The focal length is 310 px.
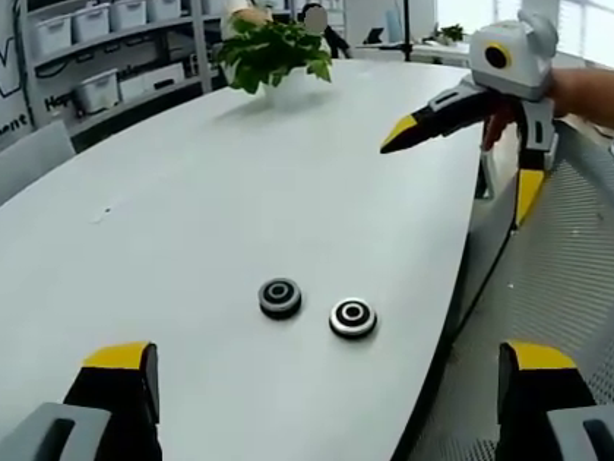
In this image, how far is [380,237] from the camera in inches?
14.83

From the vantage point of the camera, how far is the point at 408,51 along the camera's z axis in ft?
5.746

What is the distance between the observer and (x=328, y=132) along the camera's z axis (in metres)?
0.680

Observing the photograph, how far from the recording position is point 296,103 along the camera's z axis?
0.910 meters

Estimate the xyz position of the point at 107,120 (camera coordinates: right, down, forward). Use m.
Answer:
(-1.600, -0.807, 1.963)

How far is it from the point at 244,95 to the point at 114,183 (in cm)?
67.6

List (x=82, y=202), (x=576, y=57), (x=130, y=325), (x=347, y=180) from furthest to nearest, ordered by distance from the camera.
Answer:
(x=576, y=57) > (x=82, y=202) > (x=347, y=180) > (x=130, y=325)

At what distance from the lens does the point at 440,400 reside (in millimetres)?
218

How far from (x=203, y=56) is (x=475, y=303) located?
2.647 meters

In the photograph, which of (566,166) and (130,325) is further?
(130,325)

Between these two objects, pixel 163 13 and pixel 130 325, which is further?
pixel 163 13

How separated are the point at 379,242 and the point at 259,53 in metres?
0.693

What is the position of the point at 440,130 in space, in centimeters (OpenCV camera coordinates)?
(12.7, -9.5, 26.6)

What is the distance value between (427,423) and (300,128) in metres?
0.669

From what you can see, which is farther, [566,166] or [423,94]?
[423,94]

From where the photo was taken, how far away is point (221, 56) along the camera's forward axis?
0.794 meters

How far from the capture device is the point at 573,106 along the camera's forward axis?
0.698ft

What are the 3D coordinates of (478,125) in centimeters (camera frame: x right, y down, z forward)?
(42.4, -26.0, 65.4)

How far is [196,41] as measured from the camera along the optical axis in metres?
2.061

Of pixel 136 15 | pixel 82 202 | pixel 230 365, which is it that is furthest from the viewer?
pixel 136 15

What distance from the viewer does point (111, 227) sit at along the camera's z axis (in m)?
0.466

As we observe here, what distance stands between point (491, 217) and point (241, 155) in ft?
1.602

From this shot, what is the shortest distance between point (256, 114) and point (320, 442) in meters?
0.842
